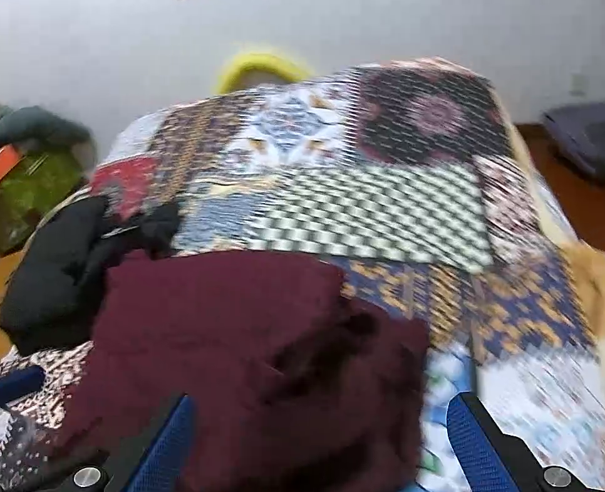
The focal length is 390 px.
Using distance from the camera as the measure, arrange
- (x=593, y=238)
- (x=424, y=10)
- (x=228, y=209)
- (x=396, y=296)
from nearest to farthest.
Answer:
(x=396, y=296) → (x=228, y=209) → (x=593, y=238) → (x=424, y=10)

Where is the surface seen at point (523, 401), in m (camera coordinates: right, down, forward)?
(0.138, 0.093, 0.198)

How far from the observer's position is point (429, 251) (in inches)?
15.61

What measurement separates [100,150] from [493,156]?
172.6 centimetres

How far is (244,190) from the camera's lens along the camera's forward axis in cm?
53.7

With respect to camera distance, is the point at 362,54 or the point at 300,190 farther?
the point at 362,54

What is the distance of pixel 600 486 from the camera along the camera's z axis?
14.0 centimetres

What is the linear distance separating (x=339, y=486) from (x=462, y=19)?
1442 millimetres

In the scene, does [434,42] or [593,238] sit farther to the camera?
[434,42]

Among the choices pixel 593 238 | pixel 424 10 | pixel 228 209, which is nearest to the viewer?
pixel 228 209

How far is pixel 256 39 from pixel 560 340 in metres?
1.392

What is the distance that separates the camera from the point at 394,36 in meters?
1.218

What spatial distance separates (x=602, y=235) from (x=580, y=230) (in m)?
0.076

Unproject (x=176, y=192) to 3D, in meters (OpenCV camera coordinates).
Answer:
(-0.206, -0.091, 0.612)

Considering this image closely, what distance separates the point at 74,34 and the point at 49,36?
143mm

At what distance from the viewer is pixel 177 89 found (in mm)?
1442

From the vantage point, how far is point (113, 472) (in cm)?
6.7

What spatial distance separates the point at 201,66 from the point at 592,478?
1585mm

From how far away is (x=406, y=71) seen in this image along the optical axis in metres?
0.648

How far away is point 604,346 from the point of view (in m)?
0.221

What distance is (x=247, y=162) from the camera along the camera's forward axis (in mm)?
602

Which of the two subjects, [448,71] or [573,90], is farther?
[573,90]

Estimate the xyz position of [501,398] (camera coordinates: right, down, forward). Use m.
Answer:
(0.126, 0.093, 0.206)
